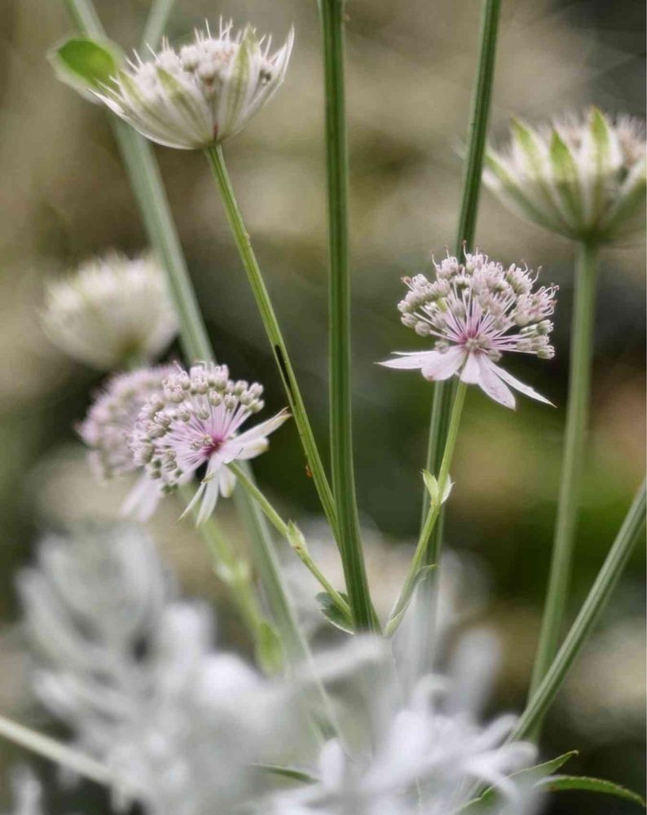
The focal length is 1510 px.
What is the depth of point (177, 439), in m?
0.21
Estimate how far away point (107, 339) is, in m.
0.31
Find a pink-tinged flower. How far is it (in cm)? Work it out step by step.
Location: (477, 323)
Endpoints: (402, 315), (550, 330)
Size in pixels = sqrt((550 - 402)**2 + (330 - 315)**2) = 149 px
True size ~ 2.0 cm
Distance from the camera = focal length * true size / size in pixels = 1510 * 2.0 / 149 = 20.3 cm
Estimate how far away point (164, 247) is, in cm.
26.2
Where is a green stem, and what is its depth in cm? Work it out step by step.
Location: (569, 459)
Endpoints: (530, 697), (591, 247)
Size in pixels = sqrt((591 - 530)**2 + (697 - 247)**2) = 454 px
True size ~ 7.5 cm
Distance from the camera = focal length * true size / size in pixels = 1510 * 7.5 / 454 = 24.9 cm
